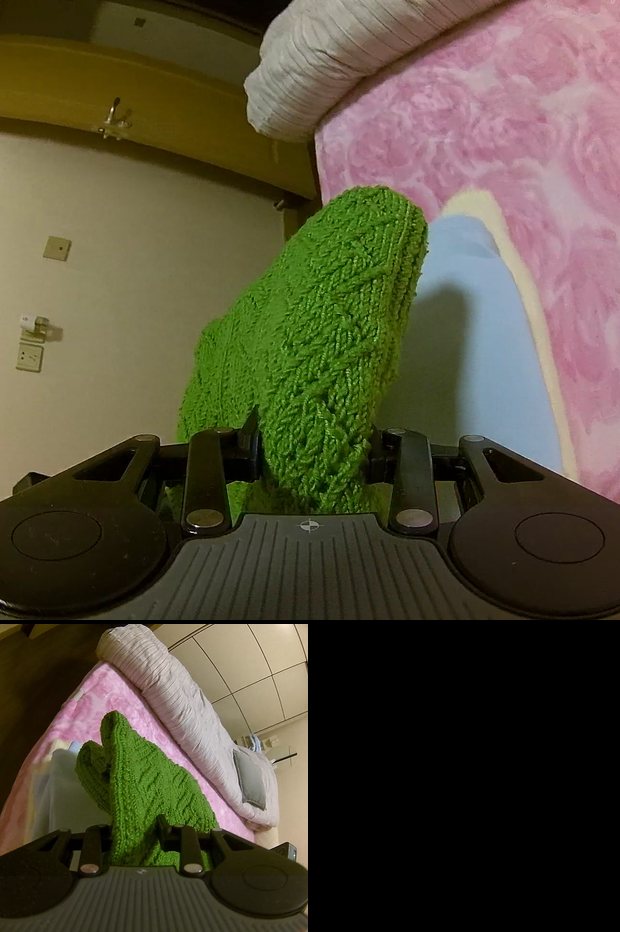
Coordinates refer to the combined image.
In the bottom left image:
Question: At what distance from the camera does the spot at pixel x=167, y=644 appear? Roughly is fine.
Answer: Maybe 1374 mm.

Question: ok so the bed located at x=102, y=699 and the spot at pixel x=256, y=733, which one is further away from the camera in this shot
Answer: I think the spot at pixel x=256, y=733.

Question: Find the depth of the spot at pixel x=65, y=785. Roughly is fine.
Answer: Looks like 215 mm.

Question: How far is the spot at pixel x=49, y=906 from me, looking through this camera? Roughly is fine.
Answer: It's 36 mm away.

